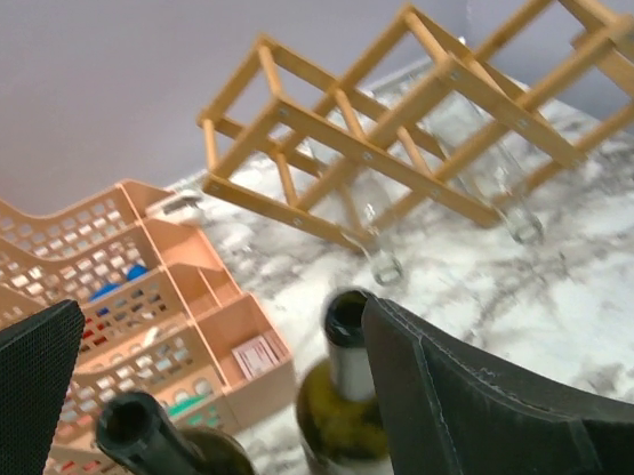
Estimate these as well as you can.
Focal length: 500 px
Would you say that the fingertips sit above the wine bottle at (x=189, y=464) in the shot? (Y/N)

Y

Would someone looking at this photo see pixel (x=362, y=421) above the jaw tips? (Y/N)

N

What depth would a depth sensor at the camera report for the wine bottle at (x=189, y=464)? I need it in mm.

241 mm

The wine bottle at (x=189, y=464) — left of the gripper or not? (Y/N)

Y

